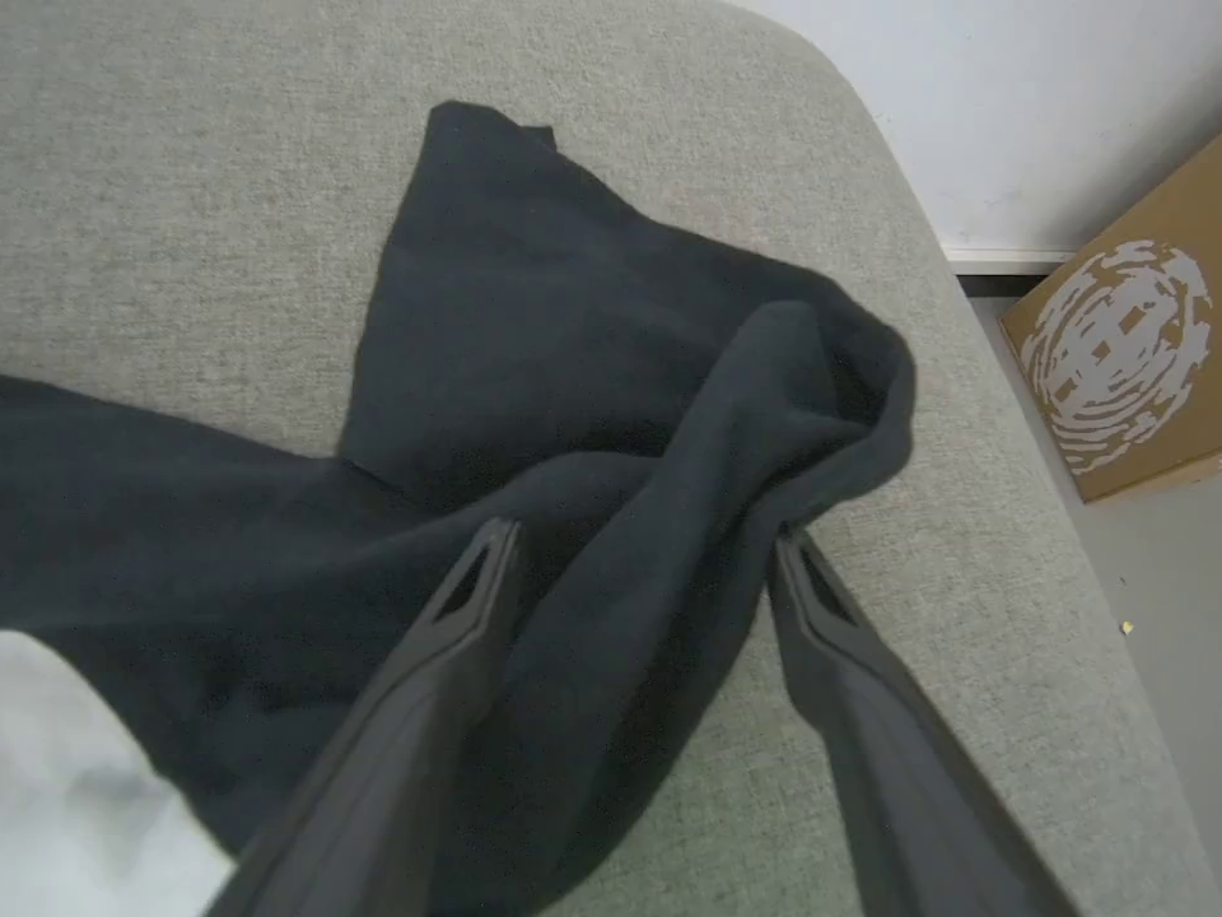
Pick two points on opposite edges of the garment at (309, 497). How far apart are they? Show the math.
True size ≈ 17.7 cm
Edge pixels: (153, 761), (528, 130)
Size in pixels = √((528 − 153)² + (761 − 130)²) = 734 px
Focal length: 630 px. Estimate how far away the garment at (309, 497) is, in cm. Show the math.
Depth = focal length × true size ÷ size in pixels = 630 × 17.7 ÷ 734 = 15.2 cm
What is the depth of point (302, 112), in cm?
18.3
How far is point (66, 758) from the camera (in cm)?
10.7
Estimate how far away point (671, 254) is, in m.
0.18
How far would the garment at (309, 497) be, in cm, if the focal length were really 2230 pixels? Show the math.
Depth = focal length × true size ÷ size in pixels = 2230 × 17.7 ÷ 734 = 53.8 cm
